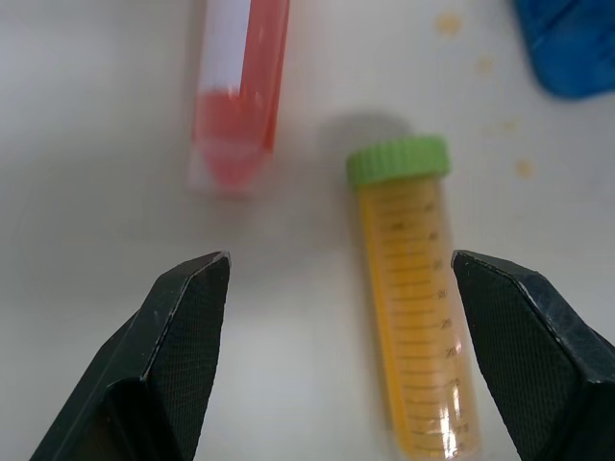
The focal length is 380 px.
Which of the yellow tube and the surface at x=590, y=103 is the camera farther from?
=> the surface at x=590, y=103
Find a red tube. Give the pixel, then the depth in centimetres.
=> x=238, y=96, 13 centimeters
